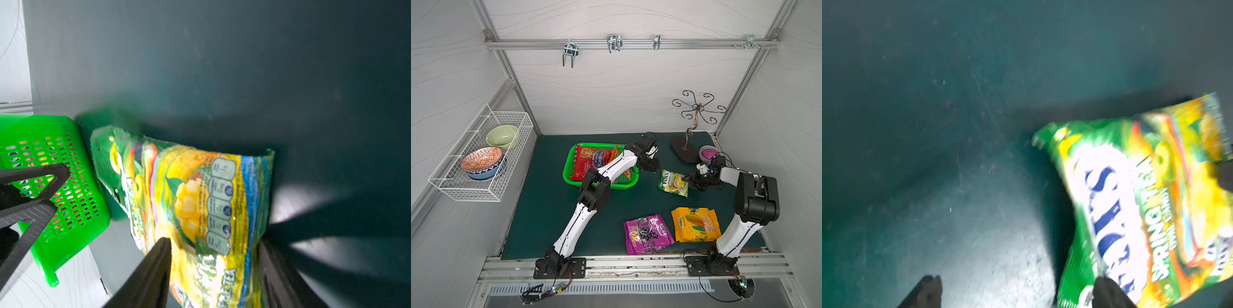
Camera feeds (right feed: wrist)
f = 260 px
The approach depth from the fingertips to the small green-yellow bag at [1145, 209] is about 5.5 cm.
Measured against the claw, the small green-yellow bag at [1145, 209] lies right.
